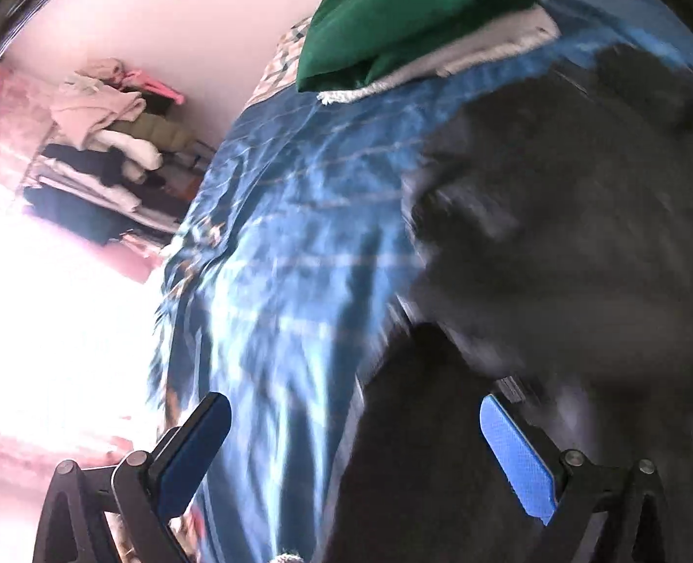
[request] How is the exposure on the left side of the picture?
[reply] Very bright and overexposed
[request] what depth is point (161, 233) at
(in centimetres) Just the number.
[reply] 129.6
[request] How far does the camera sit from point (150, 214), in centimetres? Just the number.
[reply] 121.3
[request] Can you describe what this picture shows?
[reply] A two-fingered gripper is held over a dark garment on a blue striped cloth, with folded fabric at the top and a pile of clothes in the background on the left.
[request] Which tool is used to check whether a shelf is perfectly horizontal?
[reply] A spirit level
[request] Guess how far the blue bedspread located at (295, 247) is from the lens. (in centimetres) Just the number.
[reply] 34.1
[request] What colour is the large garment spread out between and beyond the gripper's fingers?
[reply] Black or dark grey
